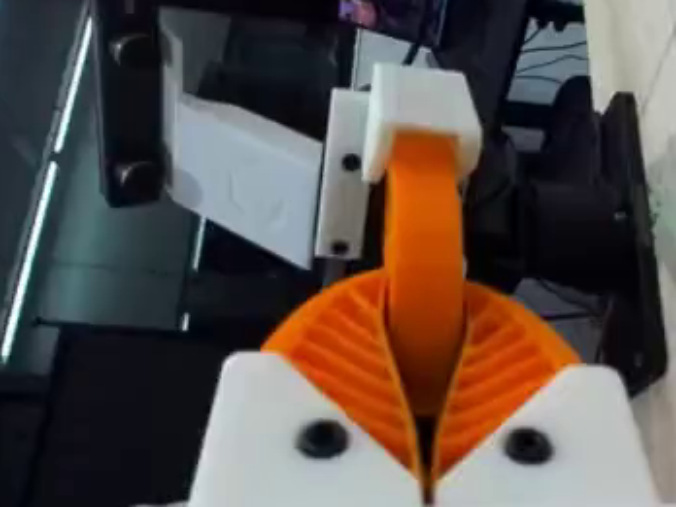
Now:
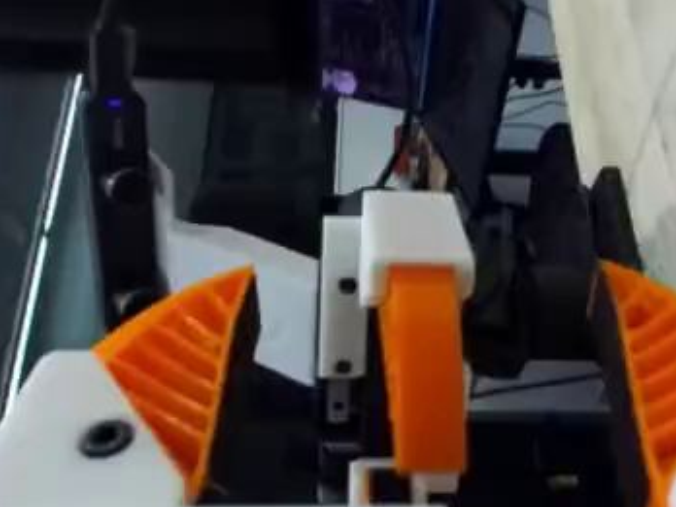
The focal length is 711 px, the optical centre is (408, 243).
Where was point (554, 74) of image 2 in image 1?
[575, 17]
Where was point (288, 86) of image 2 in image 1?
[305, 21]
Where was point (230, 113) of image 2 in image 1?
[245, 46]
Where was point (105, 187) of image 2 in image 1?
[113, 52]
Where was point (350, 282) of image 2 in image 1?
[354, 158]
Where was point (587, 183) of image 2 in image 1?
[600, 109]
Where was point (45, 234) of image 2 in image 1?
[55, 159]
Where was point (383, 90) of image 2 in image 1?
[402, 23]
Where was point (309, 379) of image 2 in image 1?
[306, 262]
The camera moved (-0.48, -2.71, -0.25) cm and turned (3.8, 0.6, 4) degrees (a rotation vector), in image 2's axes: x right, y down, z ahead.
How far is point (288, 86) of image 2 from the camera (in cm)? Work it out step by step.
Match in image 1: (305, 21)
Lens distortion: small
Without the rotation = (305, 21) rotated by (-3.8, -0.6, -4) degrees = (286, 79)
Parallax in y = 79 - 86 = -7 px, too small to triangulate
Depth ≈ 322.5 cm
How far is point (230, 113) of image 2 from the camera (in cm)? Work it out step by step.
Match in image 1: (245, 46)
Lens distortion: small
Without the rotation = (245, 46) rotated by (-3.8, -0.6, -4) degrees = (228, 107)
Parallax in y = 107 - 113 = -6 px, too small to triangulate
Depth ≈ 316.7 cm
